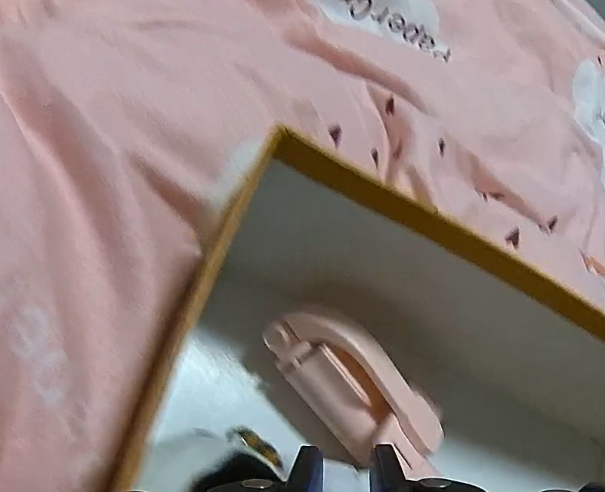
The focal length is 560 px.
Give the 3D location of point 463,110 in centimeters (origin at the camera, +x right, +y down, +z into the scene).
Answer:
(13.5, -11.9, 45.9)

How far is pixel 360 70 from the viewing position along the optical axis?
0.424 meters

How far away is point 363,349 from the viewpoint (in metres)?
0.257

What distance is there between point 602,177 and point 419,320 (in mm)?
420

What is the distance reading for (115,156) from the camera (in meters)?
0.222

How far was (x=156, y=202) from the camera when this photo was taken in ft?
0.761

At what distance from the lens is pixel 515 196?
1.394 feet

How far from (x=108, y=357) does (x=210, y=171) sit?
96 mm

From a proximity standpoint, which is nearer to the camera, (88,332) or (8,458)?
(8,458)

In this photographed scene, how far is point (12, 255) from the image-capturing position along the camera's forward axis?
0.176 metres

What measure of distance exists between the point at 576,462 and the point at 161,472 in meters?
0.280

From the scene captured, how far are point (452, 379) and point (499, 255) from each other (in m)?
0.119

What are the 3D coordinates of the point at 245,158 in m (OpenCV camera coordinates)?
(-0.028, -0.042, 0.267)

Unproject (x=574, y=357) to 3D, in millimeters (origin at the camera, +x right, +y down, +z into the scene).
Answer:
(138, 54, 258)

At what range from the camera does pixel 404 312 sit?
0.277m

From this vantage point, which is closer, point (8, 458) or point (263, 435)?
point (8, 458)

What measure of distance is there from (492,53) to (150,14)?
37.5 centimetres

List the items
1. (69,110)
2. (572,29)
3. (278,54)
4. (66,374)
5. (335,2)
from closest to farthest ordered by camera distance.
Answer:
1. (66,374)
2. (69,110)
3. (278,54)
4. (335,2)
5. (572,29)

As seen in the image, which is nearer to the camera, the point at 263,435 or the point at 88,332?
the point at 88,332

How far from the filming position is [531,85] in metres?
0.570

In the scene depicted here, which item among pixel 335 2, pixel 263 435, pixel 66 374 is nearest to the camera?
pixel 66 374

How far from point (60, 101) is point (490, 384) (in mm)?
276

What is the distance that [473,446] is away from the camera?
11.65 inches
